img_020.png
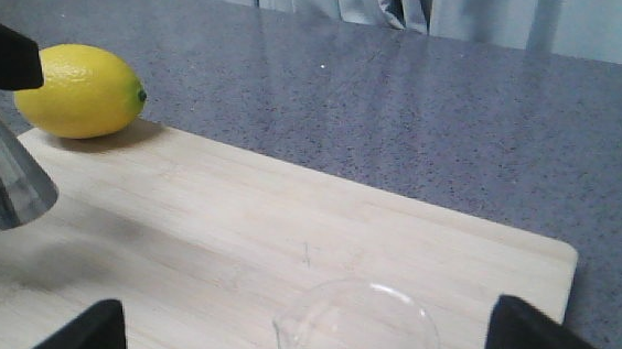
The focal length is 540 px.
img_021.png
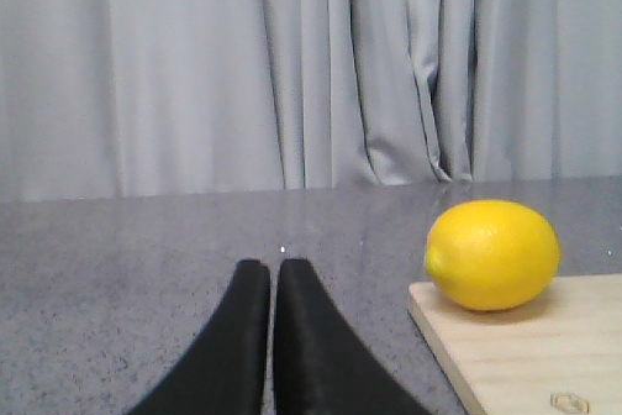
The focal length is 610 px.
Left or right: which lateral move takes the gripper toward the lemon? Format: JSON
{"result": "right"}
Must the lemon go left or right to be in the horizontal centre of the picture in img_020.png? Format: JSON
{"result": "right"}
